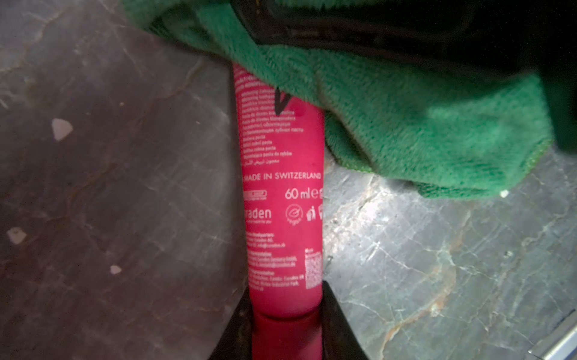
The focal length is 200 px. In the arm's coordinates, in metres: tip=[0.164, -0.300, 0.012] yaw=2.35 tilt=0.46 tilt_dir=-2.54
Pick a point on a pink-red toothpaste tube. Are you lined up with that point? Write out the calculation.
Pink-red toothpaste tube: at (281, 124)
Going straight down, the gripper lands at: (287, 292)
Offset right in the picture ≈ -0.003 m
Offset up in the picture ≈ 0.069 m
Picture right, in the arm's axes = (cos(yaw), sin(yaw)) = (cos(2.35), sin(2.35)) = (-0.703, 0.711)
Picture up, in the arm's axes = (-sin(yaw), cos(yaw)) = (-0.711, -0.703)
Move = offset right × picture right + offset up × picture up = -0.003 × (-0.703, 0.711) + 0.069 × (-0.711, -0.703) = (-0.047, -0.051) m
Goal = tip + move = (0.164, -0.300) + (-0.047, -0.051) = (0.117, -0.351) m
Distance to move = √((-0.047)² + (-0.051)²) = 0.069 m
Lined up (within 0.02 m)? 0.069 ≥ 0.02, so no
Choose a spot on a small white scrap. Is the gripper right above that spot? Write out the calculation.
Small white scrap: at (63, 128)
Going straight down, the gripper lands at: (287, 292)
Offset right in the picture ≈ -0.099 m
Offset up in the picture ≈ 0.072 m
Picture right, in the arm's axes = (cos(yaw), sin(yaw)) = (cos(2.35), sin(2.35)) = (-0.703, 0.711)
Picture up, in the arm's axes = (-sin(yaw), cos(yaw)) = (-0.711, -0.703)
Move = offset right × picture right + offset up × picture up = -0.099 × (-0.703, 0.711) + 0.072 × (-0.711, -0.703) = (0.018, -0.121) m
Goal = tip + move = (0.164, -0.300) + (0.018, -0.121) = (0.182, -0.421) m
Distance to move = √(0.018² + (-0.121)²) = 0.122 m
Lined up (within 0.02 m)? 0.122 ≥ 0.02, so no
